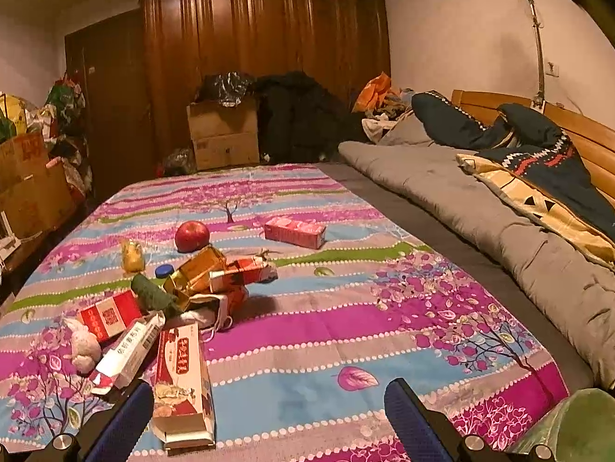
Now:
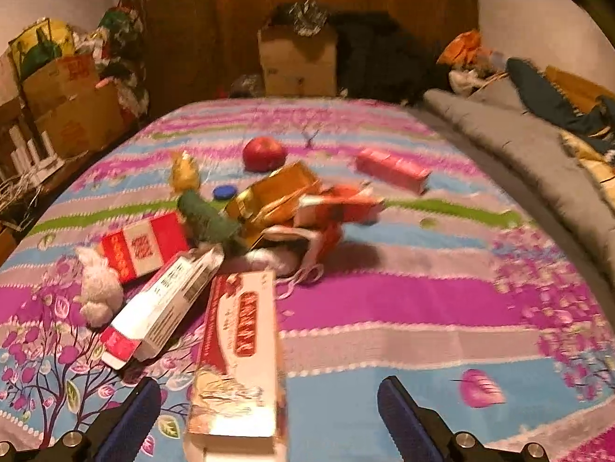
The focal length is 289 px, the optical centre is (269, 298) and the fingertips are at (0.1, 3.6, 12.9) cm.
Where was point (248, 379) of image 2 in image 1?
[185, 385]
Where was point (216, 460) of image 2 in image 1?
[172, 437]
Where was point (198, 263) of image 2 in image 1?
[149, 324]
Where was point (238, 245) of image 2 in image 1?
[174, 309]
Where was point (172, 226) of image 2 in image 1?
[129, 300]
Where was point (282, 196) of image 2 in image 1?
[201, 272]
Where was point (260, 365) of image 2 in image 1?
[191, 377]
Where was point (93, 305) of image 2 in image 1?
[82, 357]
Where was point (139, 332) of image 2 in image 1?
[116, 371]
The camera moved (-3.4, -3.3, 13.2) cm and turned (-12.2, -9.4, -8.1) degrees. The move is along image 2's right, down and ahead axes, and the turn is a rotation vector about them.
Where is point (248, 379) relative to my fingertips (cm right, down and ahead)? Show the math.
In image 1: (185, 385)
Lens distortion: too large to triangulate
Estimated depth ≈ 17.6 cm
Right of the camera ≈ -1.3 cm
Down from the camera ≈ 5.1 cm
Offset = (right, down, depth) - fingertips = (-1.3, 5.1, 17.6) - (0.1, 3.6, 12.9) = (-1.4, 1.5, 4.7) cm
Between the fingers? no
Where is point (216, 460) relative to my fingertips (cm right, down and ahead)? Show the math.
In image 1: (172, 437)
Lens distortion: significant, but it mostly cancels in the depth
Corrected for the turn = (172, 437) rotated by (12.2, 9.4, 8.1) degrees = (215, 353)
Disparity in y = 353 - 460 = -107 px
Pixels from centre = 353 - 298 = 55 px
Depth = (focal length * move down - pixels from centre * move ahead) / disparity = (289 * (-3.3) - 55 * 13.2) / (-107) = (-953.7 - 726) / (-107) = -1679.7 / (-107) = 15.7 cm
Right of the camera ≈ -3.3 cm
Down from the camera ≈ 10.1 cm
Offset = (right, down, depth) - fingertips = (-3.3, 10.1, 15.7) - (0.1, 3.6, 12.9) = (-3.4, 6.5, 2.8) cm
Between the fingers? no
